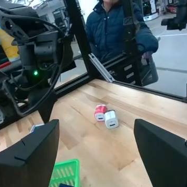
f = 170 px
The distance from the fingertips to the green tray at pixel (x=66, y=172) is 0.192 m.
